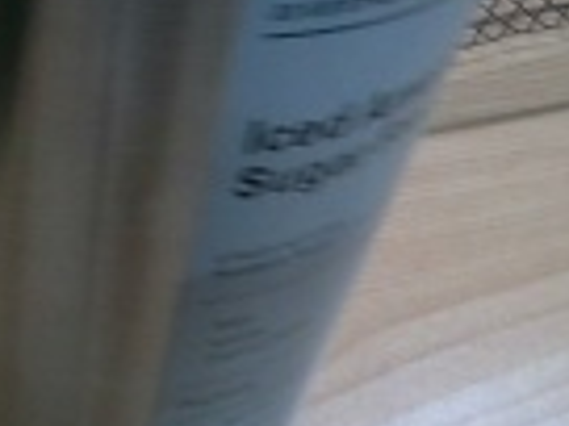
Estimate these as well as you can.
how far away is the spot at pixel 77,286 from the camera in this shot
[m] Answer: 0.108 metres
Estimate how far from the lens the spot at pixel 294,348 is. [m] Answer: 0.133 metres
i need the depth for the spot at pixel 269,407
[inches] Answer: 5.6 inches
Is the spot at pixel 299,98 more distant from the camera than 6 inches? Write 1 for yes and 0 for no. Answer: 0
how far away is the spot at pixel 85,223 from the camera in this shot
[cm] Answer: 10.1 centimetres
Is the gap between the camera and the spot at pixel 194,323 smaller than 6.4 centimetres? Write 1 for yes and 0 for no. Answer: 0
